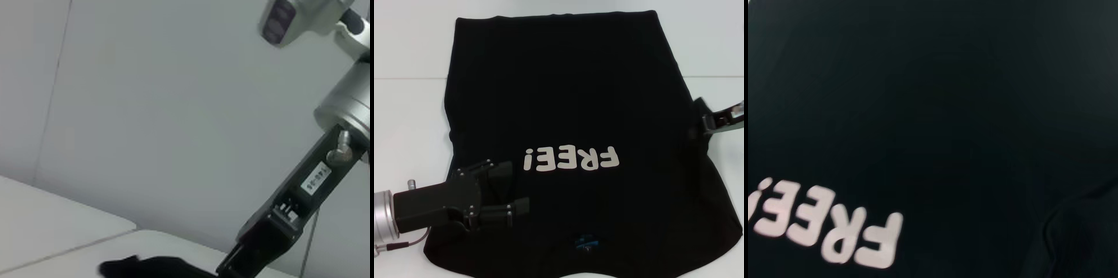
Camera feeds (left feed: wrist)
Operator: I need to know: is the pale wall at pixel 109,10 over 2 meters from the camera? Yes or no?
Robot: no
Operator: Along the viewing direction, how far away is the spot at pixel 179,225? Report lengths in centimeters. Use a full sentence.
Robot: In camera coordinates, the spot at pixel 179,225 has a depth of 94.3 centimeters.
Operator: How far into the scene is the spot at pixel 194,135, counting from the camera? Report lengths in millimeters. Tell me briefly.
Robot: The spot at pixel 194,135 sits 935 millimeters from the camera.
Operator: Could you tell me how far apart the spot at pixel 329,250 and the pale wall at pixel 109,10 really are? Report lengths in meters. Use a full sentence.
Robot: Between the spot at pixel 329,250 and the pale wall at pixel 109,10, the distance is 0.390 meters.
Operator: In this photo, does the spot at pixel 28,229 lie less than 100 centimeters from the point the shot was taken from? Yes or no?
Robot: yes
